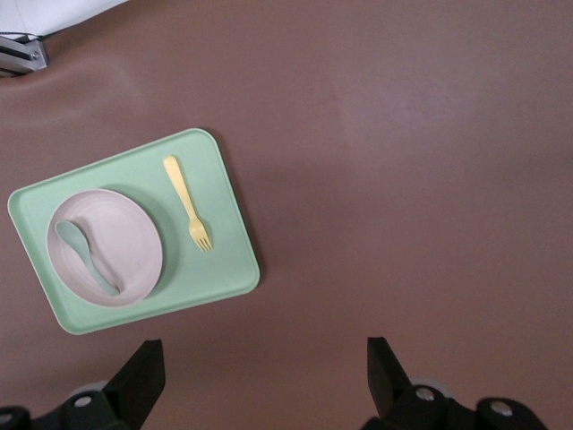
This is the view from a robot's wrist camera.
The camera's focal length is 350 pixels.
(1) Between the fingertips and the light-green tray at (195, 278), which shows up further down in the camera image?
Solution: The fingertips are further down in the camera image.
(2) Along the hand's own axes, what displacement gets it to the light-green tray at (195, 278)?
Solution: It's 5.4 inches to the left, 3.4 inches down and 15.5 inches forward in the gripper's frame.
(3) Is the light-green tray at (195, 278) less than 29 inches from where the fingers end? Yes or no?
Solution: Yes
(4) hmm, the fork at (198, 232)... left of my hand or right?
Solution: Left for the fork at (198, 232).
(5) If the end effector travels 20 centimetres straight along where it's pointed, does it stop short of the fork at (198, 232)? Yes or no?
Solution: Yes
